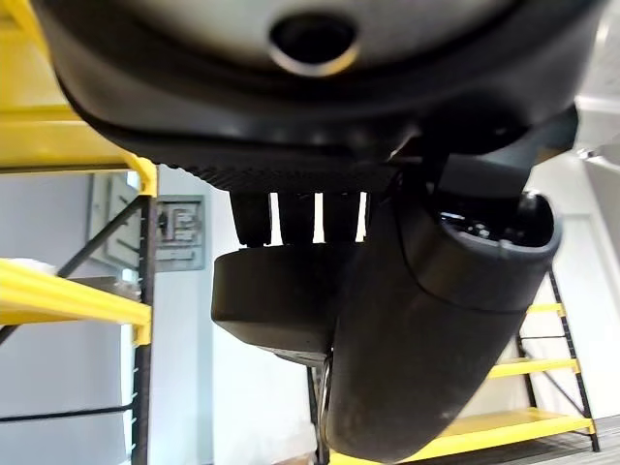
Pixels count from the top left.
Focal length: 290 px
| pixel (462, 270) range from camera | 6 cm |
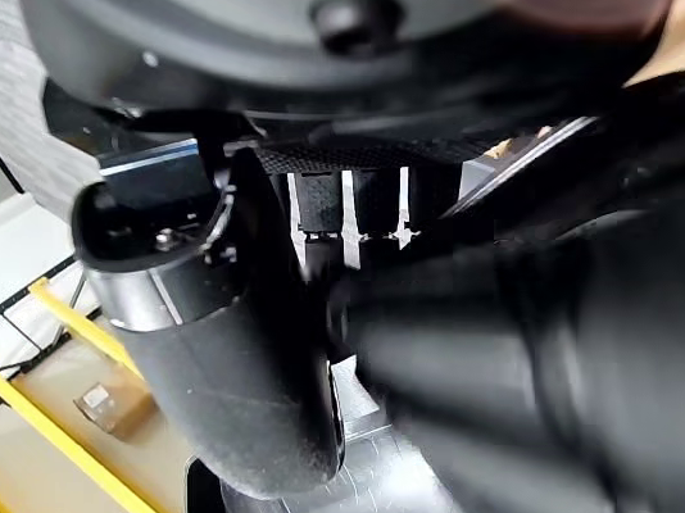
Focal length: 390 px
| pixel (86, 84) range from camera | 5 cm |
